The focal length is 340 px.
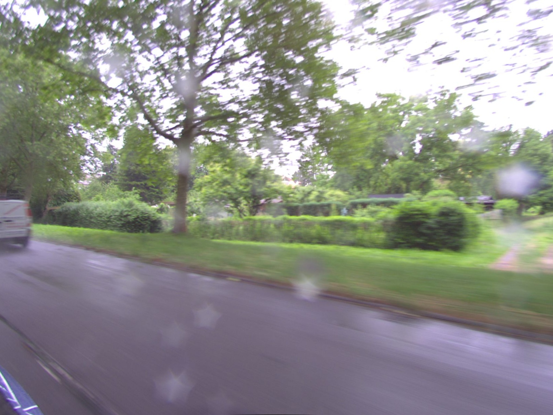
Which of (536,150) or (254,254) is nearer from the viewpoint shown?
(254,254)

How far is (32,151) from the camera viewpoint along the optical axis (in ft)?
119

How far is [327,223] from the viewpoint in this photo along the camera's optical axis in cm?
2274

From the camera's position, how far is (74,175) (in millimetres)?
41220

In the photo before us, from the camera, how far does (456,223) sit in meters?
17.3

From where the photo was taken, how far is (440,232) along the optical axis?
17762mm

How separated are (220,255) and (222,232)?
19.0 meters

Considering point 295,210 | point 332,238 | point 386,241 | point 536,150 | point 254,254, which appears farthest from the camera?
point 536,150

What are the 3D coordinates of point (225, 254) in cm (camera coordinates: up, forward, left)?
(-120, 903, 133)

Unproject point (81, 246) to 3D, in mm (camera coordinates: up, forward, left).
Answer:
(-1434, 13100, 7416)

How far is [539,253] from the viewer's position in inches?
627

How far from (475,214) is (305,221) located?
10089 mm

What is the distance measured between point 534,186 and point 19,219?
48540mm

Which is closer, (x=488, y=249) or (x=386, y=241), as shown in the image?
(x=488, y=249)

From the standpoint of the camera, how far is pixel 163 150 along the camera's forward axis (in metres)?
22.1

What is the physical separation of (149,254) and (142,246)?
1.76 metres

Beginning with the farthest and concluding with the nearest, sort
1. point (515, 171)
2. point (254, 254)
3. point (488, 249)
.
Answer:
point (515, 171) > point (488, 249) > point (254, 254)

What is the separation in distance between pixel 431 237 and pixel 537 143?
30931 millimetres

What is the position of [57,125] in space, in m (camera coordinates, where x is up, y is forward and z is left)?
(7.55, 32.68, 20.83)

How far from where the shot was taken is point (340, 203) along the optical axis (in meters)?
30.5

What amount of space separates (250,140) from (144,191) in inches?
1912

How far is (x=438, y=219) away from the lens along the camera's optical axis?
17.8 meters

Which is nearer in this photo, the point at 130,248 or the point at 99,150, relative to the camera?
the point at 130,248
